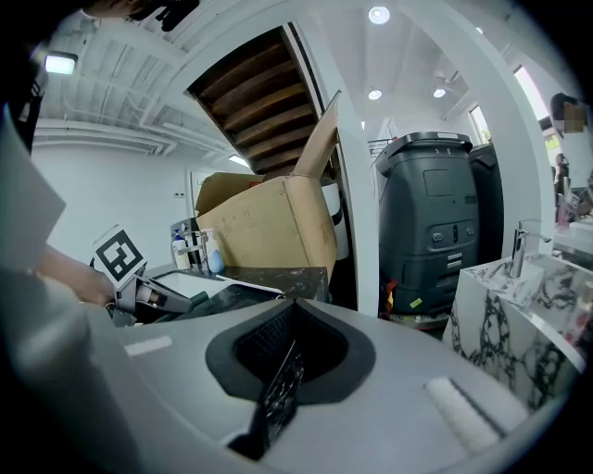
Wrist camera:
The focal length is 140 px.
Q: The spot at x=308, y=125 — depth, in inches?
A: 62.4 inches or so.
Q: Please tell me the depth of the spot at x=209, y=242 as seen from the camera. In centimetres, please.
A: Its depth is about 48.9 centimetres.
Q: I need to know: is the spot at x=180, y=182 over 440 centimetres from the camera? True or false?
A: false
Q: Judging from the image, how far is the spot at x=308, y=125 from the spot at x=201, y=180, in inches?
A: ~93.8 inches
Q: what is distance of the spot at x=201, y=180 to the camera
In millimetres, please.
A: Depth: 2520 millimetres.
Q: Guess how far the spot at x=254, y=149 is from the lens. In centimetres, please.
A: 188.6 centimetres.
